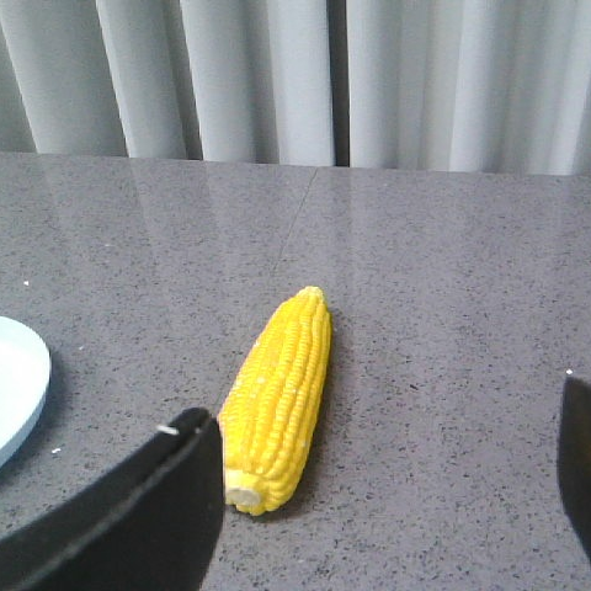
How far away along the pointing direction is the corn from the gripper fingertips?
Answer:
The forward distance from the fingertips along the approach axis to the corn is 16.8 cm.
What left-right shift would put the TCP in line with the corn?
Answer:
Seen from the wrist camera, the corn is offset from the fingertips by 6.3 cm left.
